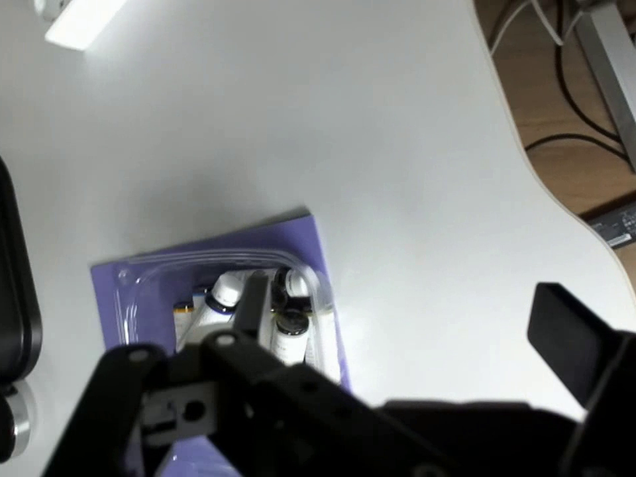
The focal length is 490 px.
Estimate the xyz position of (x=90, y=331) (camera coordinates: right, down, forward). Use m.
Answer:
(-0.234, 0.096, 0.497)

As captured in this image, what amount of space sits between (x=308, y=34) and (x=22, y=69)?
0.344m

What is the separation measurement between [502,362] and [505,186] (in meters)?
0.115

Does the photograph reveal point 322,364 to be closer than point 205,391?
No

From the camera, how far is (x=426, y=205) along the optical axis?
334mm

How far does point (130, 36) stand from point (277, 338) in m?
0.310

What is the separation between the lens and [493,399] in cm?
32.4

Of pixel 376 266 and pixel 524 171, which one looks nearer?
pixel 524 171

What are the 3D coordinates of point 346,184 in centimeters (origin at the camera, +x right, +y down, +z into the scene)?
(2.1, -4.0, 35.9)

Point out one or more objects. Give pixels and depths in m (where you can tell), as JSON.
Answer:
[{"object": "lid", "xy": [197, 458]}, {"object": "container", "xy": [197, 256], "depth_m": 0.417}]

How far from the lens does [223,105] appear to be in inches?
15.79

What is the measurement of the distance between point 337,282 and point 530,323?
0.699ft

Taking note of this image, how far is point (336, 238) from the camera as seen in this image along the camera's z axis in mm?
365

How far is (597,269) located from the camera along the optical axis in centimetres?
29.3

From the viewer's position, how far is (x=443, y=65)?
323 millimetres

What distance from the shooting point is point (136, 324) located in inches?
17.88

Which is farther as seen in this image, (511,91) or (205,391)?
(511,91)

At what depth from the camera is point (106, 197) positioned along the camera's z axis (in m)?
0.471
